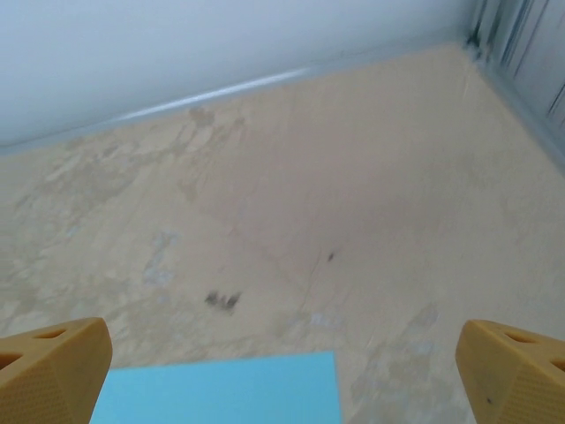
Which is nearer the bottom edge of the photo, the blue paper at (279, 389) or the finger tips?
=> the blue paper at (279, 389)
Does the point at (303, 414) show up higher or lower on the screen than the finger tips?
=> lower
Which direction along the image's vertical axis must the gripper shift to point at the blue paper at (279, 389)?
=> down
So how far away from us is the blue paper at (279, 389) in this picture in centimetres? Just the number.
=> 25.1
